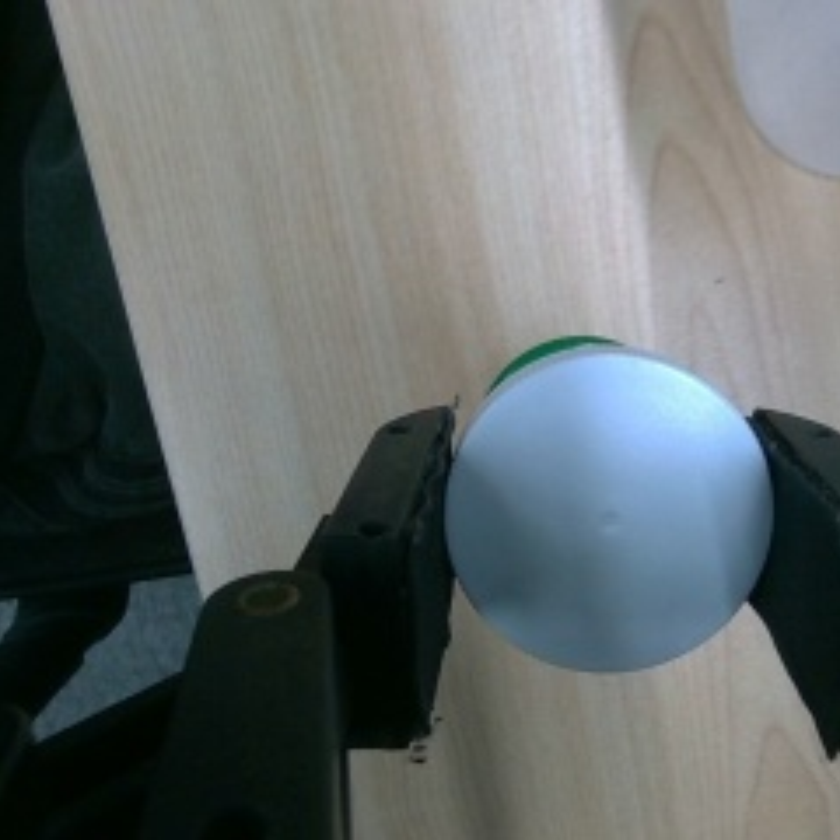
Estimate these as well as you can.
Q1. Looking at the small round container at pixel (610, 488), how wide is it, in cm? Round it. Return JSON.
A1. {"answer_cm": 4}

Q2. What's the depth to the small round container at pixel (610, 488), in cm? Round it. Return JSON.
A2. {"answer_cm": 9}

